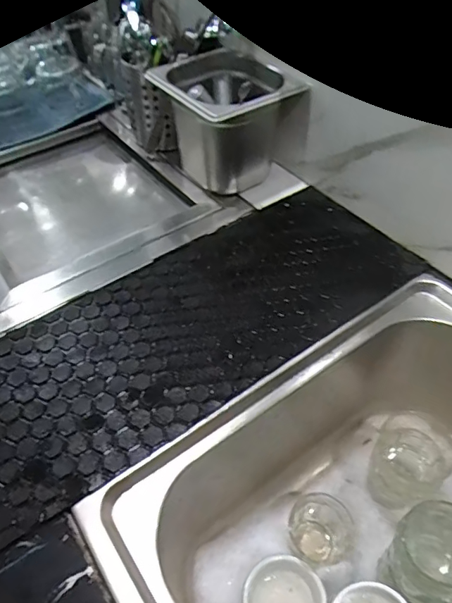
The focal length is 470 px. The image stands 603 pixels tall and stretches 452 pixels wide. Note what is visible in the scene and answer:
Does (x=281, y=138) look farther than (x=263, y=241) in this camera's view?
Yes

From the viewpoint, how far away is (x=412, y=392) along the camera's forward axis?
0.632 metres

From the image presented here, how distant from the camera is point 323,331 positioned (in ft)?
1.808

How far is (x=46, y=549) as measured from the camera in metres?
0.395

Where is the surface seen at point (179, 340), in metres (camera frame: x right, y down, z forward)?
(-0.052, 0.044, 0.535)

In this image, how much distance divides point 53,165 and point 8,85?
178 mm

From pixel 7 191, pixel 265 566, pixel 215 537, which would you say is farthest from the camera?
pixel 7 191

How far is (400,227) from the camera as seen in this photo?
0.626 metres

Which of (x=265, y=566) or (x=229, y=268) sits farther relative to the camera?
(x=229, y=268)

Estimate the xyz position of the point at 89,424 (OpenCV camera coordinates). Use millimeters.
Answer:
(-134, 121, 462)

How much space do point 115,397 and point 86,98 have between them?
750 mm

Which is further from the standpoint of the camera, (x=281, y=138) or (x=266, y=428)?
(x=281, y=138)

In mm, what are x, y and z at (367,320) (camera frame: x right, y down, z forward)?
(169, 22, 560)

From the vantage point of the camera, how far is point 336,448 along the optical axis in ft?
2.145

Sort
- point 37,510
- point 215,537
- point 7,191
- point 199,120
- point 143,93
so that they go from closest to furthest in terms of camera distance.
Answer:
point 37,510 → point 215,537 → point 199,120 → point 143,93 → point 7,191

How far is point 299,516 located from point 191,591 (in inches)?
6.03

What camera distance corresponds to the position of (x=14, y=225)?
1.102m

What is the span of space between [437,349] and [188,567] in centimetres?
39.8

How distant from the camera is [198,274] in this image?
61.4 centimetres

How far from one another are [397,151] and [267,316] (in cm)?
27.8

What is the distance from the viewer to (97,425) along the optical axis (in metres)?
0.461

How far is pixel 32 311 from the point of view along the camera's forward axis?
580 millimetres

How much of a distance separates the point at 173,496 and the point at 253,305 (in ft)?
0.785
